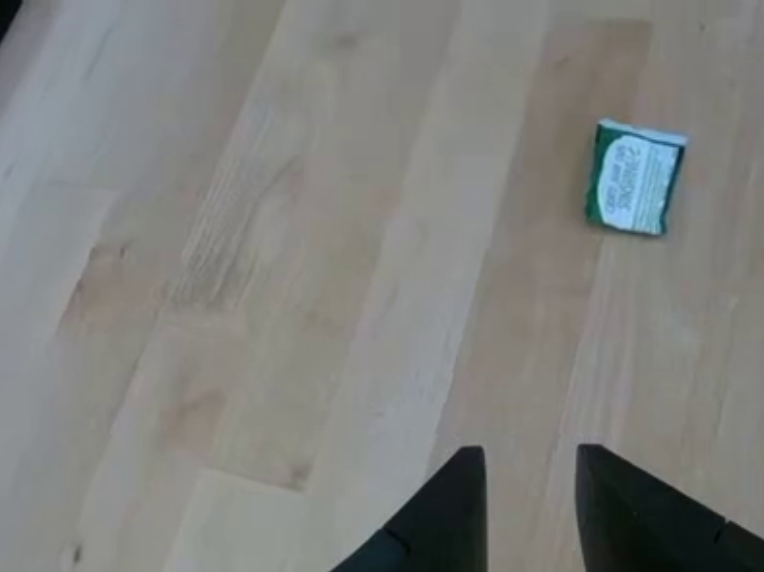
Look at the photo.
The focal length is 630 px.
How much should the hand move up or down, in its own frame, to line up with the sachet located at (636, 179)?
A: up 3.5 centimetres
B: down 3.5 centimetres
A
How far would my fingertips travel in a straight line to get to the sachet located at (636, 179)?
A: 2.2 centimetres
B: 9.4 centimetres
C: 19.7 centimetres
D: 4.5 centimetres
C
